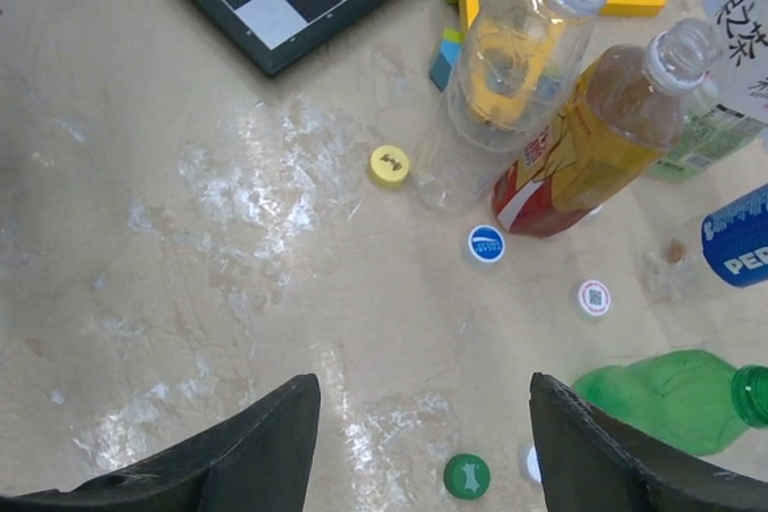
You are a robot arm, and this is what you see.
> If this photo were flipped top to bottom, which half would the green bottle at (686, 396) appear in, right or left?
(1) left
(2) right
2
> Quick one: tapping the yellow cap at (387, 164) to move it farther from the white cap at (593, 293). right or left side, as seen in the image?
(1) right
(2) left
1
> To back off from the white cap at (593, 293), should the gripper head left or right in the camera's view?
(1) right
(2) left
2
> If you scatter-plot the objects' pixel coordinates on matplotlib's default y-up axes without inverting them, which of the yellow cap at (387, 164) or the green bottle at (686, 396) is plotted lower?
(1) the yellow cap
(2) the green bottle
1
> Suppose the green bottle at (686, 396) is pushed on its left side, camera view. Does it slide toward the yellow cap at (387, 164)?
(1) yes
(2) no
2
